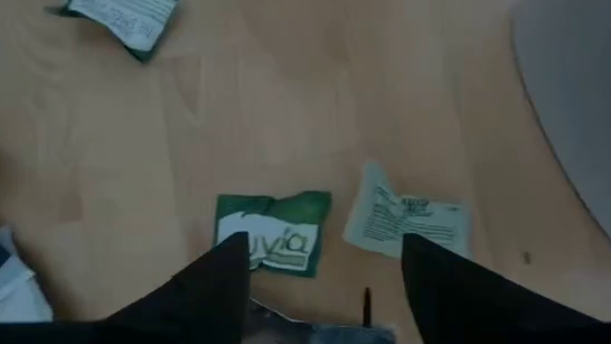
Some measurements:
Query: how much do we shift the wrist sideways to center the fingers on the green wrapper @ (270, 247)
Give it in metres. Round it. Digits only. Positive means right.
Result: -0.02
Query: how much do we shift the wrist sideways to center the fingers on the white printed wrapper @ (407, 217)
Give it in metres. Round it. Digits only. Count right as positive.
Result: 0.04
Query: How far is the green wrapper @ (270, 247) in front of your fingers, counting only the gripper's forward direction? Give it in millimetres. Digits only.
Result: 44
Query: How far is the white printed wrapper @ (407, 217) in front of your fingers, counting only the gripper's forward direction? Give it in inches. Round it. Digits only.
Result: 2
